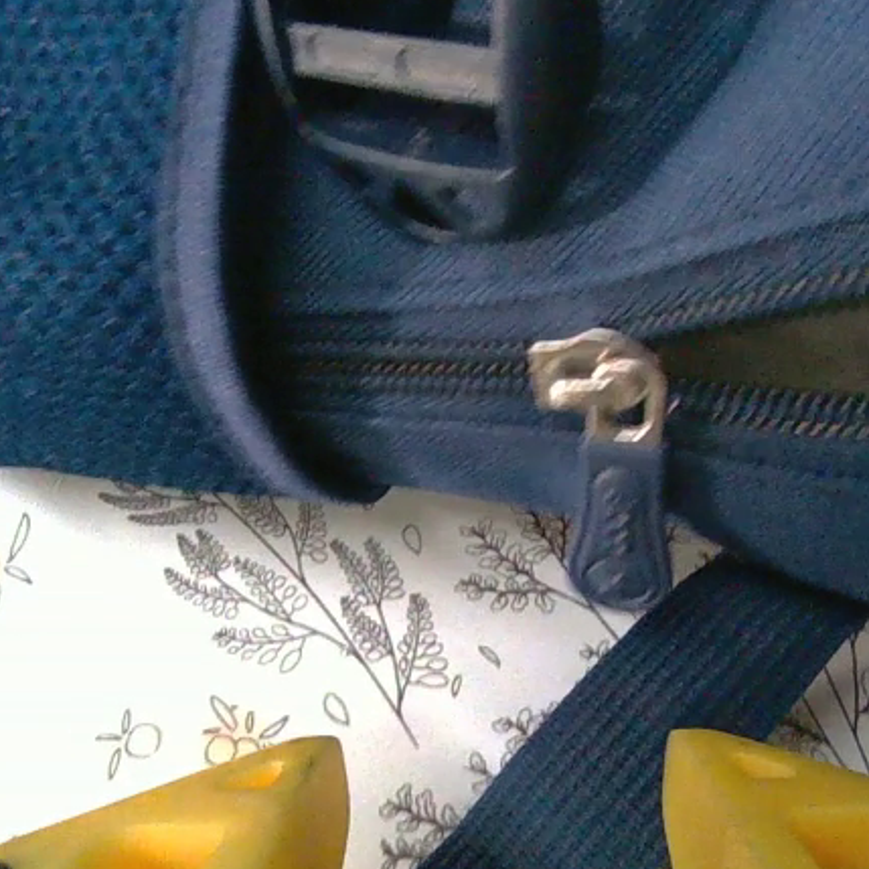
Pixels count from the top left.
Which of the black strap located at (558, 845) and the backpack located at (624, 258) has the smaller distance to the fingertips?
a: the backpack b: the black strap

b

